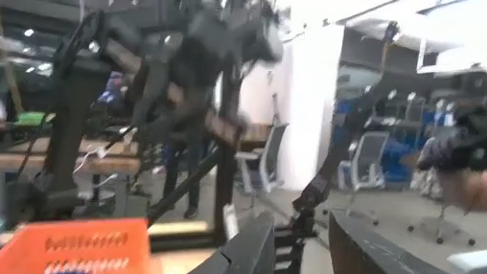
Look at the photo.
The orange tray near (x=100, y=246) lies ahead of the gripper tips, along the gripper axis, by 19.5 cm.
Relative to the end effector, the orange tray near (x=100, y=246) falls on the left.
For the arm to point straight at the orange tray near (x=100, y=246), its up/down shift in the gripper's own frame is 14.1 cm down.
